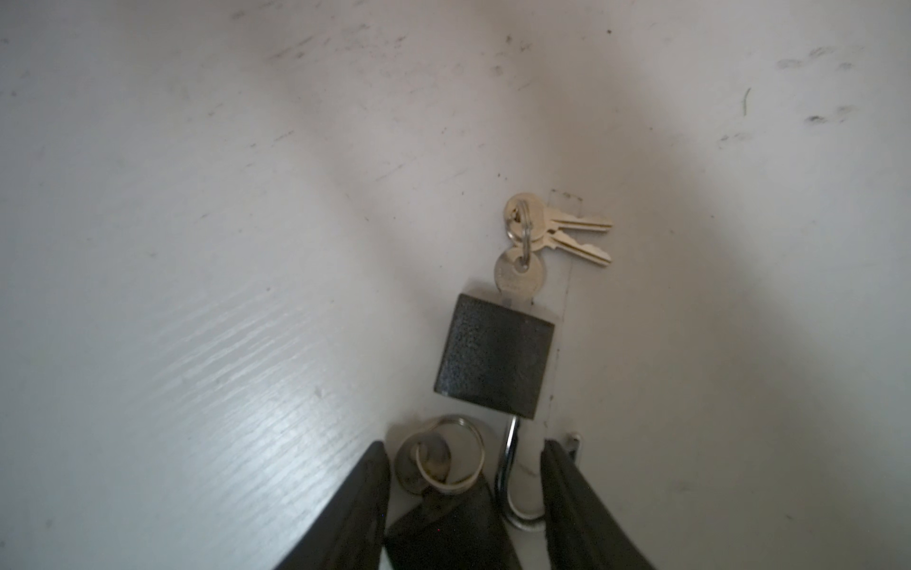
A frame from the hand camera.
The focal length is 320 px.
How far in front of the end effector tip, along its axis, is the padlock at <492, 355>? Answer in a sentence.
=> Along the gripper's pointing direction, the padlock at <492, 355> lies ahead of the fingertips by 0.5 inches.
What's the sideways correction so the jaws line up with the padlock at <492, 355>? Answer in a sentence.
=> I need to move sideways to line up with the padlock at <492, 355>, and the move is 0.3 inches right.
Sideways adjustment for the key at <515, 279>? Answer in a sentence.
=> The side offset from the fingertips to the key at <515, 279> works out to 0.7 inches right.
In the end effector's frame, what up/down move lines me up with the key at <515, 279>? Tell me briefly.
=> You'd move 1.5 inches up.
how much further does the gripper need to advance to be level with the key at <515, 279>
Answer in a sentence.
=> The remaining forward travel before the fingers are even with the key at <515, 279> is 1.3 inches.
